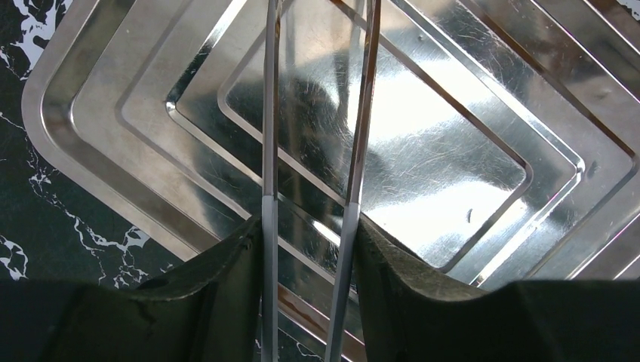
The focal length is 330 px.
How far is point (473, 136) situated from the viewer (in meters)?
0.19

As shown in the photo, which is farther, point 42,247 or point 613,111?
point 42,247

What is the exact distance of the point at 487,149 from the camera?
0.19 meters

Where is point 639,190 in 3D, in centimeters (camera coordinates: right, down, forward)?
(19.6, 0.4, 19.5)

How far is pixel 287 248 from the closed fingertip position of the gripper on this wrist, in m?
0.06

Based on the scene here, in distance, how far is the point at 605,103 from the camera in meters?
0.18

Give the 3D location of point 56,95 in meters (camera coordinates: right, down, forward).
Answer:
(-0.147, -0.051, 0.184)

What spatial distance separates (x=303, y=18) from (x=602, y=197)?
0.683 feet

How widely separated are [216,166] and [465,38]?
0.16 meters

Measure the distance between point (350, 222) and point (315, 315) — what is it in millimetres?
109

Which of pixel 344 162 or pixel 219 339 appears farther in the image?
pixel 344 162

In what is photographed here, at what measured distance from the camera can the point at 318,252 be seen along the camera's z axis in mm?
206

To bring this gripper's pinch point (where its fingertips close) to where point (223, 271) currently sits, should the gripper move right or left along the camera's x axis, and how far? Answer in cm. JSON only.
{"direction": "left", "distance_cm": 2.1}

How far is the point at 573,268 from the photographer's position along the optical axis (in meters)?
0.20

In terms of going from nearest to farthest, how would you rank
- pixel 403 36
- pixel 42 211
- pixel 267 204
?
pixel 267 204 → pixel 403 36 → pixel 42 211

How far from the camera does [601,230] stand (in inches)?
7.88

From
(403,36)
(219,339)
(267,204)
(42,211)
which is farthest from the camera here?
(42,211)

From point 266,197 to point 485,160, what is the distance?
137 millimetres

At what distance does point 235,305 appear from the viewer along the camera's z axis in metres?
0.09

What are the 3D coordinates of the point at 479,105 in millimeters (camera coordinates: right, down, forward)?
(96, -46, 187)

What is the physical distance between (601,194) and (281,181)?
7.67 inches

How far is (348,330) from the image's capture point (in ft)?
0.71

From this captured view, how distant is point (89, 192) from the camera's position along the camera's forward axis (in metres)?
0.20

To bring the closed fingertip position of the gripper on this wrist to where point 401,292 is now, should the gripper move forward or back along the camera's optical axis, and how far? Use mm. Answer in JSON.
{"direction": "back", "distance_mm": 79}

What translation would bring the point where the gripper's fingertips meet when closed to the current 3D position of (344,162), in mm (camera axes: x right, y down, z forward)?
(20, -31, 45)

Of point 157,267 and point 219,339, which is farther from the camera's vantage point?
point 157,267
